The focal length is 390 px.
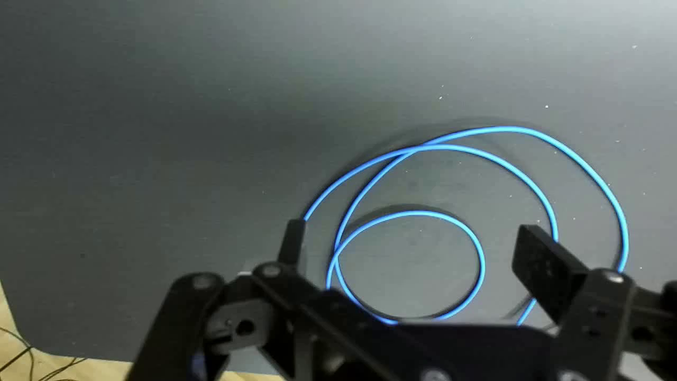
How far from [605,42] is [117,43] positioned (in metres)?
0.515

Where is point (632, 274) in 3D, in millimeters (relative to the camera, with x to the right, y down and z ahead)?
(410, 116, 547)

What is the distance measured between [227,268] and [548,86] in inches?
18.33

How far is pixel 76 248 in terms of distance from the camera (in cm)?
53.6

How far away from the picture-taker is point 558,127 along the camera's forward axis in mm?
449

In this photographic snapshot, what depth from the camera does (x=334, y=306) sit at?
0.301 feet

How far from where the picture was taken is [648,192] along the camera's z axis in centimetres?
48.6

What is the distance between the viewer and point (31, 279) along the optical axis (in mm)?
561

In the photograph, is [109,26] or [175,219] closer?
[109,26]

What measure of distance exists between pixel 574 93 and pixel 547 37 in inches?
2.85

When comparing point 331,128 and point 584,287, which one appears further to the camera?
point 331,128

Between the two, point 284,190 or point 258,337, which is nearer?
point 258,337

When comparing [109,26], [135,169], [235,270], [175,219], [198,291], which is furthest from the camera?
[235,270]

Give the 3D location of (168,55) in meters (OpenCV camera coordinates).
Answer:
(-0.186, -0.148, 0.418)

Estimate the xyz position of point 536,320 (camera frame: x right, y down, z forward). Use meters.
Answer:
(0.295, 0.195, 0.587)

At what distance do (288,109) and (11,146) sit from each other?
33.9 cm

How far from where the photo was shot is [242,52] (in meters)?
0.416

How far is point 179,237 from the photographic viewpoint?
0.527 meters

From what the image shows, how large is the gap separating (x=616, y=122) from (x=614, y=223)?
0.141 metres

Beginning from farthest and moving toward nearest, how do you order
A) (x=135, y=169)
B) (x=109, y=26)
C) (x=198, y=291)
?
(x=135, y=169) → (x=109, y=26) → (x=198, y=291)

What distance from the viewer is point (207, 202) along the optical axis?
1.642ft

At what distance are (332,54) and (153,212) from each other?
0.309 m

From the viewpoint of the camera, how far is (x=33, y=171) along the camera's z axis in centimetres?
48.2
